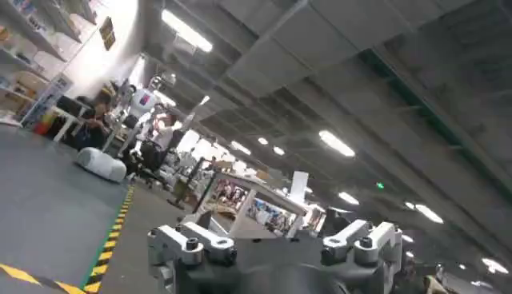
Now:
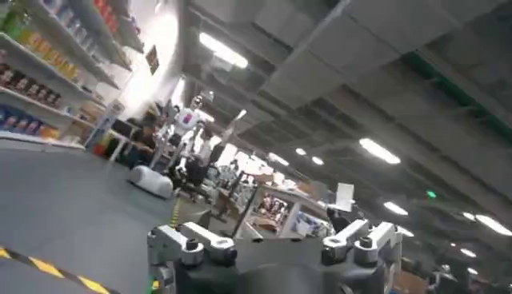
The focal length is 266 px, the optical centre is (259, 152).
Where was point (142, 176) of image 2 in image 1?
[91, 158]
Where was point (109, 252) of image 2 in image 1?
[42, 238]
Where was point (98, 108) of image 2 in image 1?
[39, 81]
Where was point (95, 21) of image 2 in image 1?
out of view
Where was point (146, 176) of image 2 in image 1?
[95, 158]
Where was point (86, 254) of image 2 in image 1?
[11, 240]
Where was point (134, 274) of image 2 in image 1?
[70, 260]
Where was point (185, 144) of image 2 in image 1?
[141, 126]
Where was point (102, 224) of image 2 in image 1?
[37, 208]
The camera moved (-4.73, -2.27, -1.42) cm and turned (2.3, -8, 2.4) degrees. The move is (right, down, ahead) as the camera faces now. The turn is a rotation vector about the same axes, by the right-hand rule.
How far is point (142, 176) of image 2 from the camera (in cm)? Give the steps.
In image 1: (91, 158)
Lens distortion: small
Without the rotation = (91, 158) rotated by (-2.3, 8, -2.4) degrees = (139, 174)
Disparity in x = 139 - 142 = -3 px, too small to triangulate
Estimated depth ≈ 401.9 cm
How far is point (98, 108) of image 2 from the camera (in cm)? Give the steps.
In image 1: (39, 81)
Lens distortion: small
Without the rotation = (39, 81) rotated by (-2.3, 8, -2.4) degrees = (95, 106)
Disparity in x = 95 - 98 = -3 px, too small to triangulate
Estimated depth ≈ 412.4 cm
